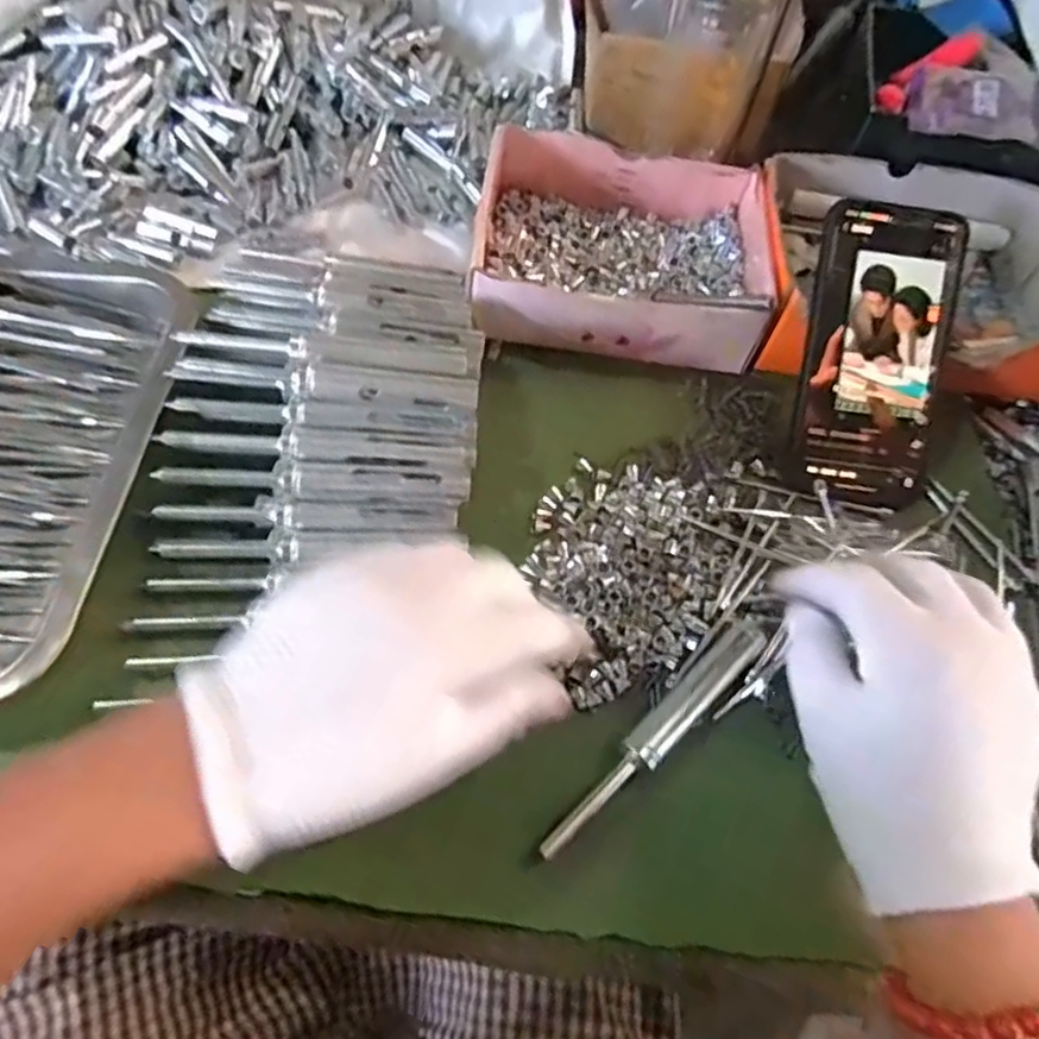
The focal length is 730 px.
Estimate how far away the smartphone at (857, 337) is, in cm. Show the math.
Opposite edges: (900, 206), (847, 502)
Physical size parallel to the image plane ≈ 16.7 cm
Size in the image = √((900 − 847)² + (502 − 206)²) = 301 px
Depth = focal length × physical size / size in the image = 730 × 16.7 / 301 = 40.5 cm
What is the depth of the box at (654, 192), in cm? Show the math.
Opposite edges: (472, 235), (776, 281)
Physical size parallel to the image plane ≈ 19.5 cm
Size in the image = √((776 − 472)² + (281 − 235)²) = 307 px
Depth = focal length × physical size / size in the image = 730 × 19.5 / 307 = 46.4 cm
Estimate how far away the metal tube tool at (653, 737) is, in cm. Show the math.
Opposite edges: (763, 622), (539, 857)
Physical size parallel to the image plane ≈ 14.9 cm
Size in the image = √((763 − 539)² + (857 − 622)²) = 325 px
Depth = focal length × physical size / size in the image = 730 × 14.9 / 325 = 33.5 cm
